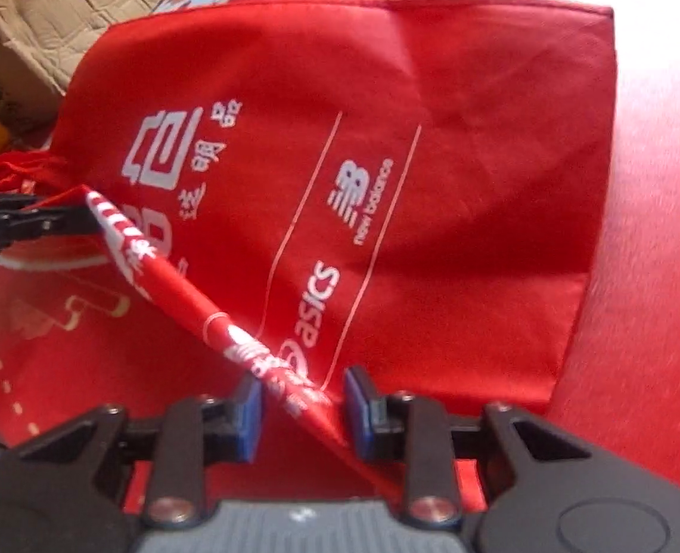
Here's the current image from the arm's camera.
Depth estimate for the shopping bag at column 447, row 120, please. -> 7.3 in.
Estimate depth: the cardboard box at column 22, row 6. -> 13.0 in.
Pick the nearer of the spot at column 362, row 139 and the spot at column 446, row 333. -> The spot at column 446, row 333.
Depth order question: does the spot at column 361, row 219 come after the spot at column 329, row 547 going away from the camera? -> Yes.
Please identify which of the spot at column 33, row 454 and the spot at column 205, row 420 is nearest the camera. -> The spot at column 33, row 454.
